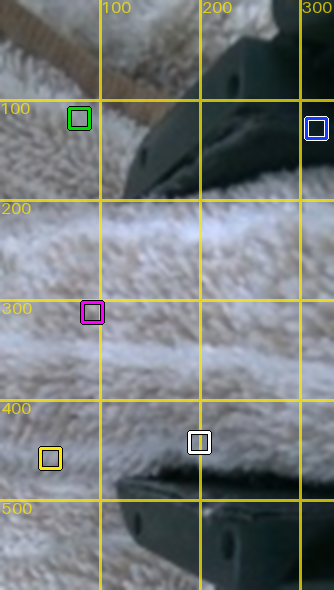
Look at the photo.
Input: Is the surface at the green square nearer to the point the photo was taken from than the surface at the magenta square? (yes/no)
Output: no
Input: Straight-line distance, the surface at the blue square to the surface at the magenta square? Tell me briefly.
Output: ~3.4 centimetres
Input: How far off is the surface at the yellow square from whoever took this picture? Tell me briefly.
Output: Maybe 9.4 centimetres.
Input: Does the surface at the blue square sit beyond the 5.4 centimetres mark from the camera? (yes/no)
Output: yes
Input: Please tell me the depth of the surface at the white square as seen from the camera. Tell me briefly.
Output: Roughly 8.6 centimetres from the viewpoint.
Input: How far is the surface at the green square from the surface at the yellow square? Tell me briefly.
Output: Around 5.3 centimetres.
